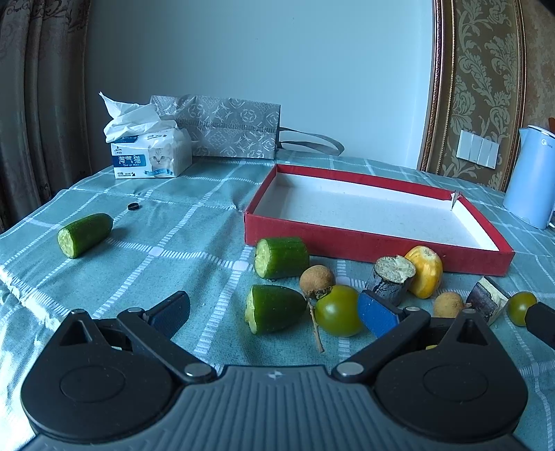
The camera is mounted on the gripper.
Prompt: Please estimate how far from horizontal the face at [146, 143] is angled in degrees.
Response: 50 deg

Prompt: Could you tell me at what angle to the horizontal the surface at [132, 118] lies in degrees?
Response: 81 deg

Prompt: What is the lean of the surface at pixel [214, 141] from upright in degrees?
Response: 32 deg

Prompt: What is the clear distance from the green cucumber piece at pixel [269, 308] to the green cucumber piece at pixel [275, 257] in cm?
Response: 3.5 cm

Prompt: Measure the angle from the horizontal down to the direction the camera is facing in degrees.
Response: 29 deg

